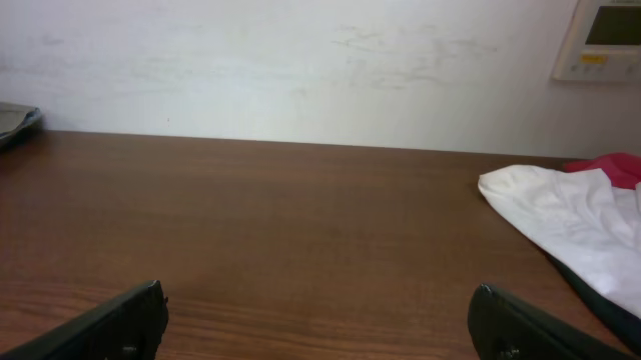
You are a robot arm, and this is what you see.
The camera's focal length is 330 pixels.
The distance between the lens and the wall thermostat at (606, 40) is 49.4 cm.
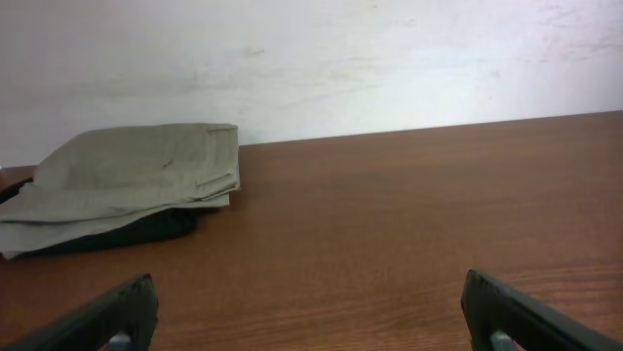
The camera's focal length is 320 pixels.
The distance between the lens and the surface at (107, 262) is 35.6 cm.
